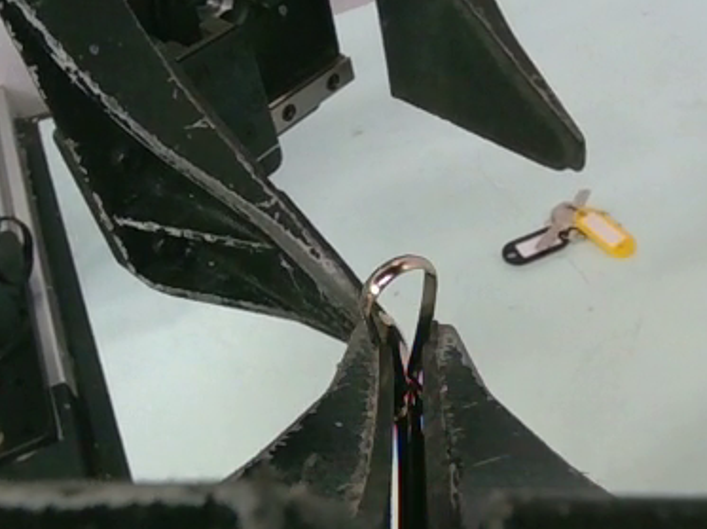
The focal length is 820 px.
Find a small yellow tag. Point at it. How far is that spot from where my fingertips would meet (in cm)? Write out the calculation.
Where the fingertips would meet: pixel (413, 340), depth ≈ 14.9 cm
Small yellow tag: pixel (596, 224), depth ≈ 56.6 cm
Ahead = object depth − fingertip depth = 56.6 − 14.9 = 41.7 cm
Right of the fingertips ≈ 12.5 cm
Down from the fingertips ≈ -3.2 cm
Distance = √(ahead² + right² + down²) = √(41.7² + 12.5² + (-3.2)²) = 43.7 cm
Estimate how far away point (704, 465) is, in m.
0.450
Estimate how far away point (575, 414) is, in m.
0.479
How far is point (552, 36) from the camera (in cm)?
72.4
